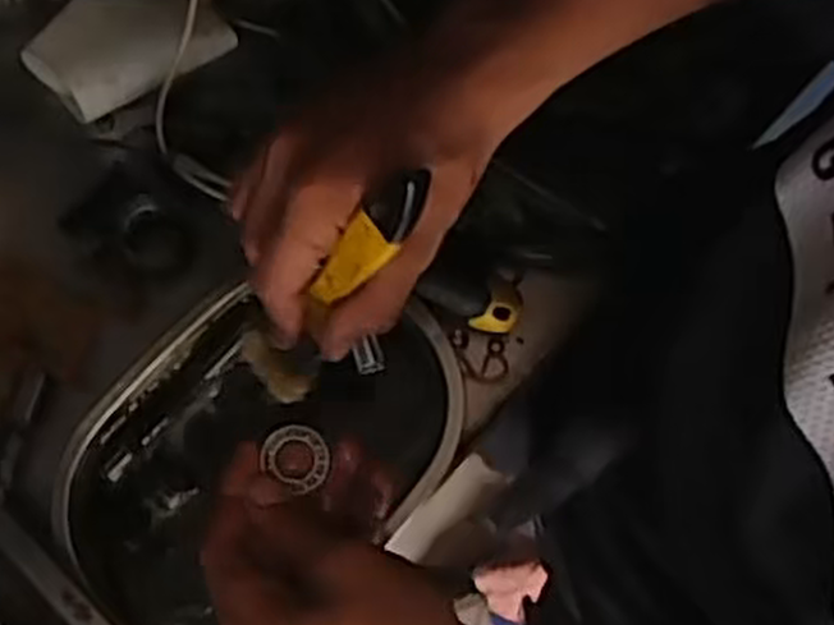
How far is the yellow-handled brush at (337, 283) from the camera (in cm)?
44.1
